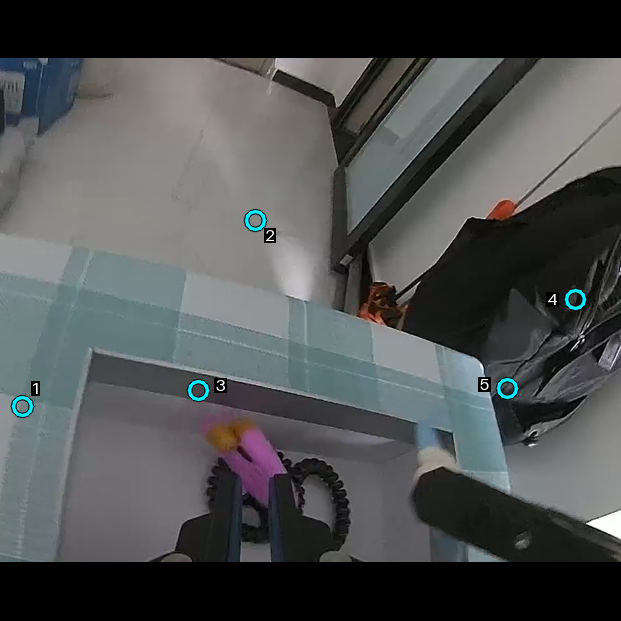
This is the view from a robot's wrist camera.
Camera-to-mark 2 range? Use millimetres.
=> about 1045 mm
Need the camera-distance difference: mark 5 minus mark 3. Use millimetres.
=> about 270 mm
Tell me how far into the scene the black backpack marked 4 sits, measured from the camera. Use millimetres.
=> about 294 mm
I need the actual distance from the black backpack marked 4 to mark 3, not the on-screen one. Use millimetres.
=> about 317 mm
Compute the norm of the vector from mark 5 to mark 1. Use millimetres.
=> about 457 mm
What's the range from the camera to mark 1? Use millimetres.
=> about 145 mm
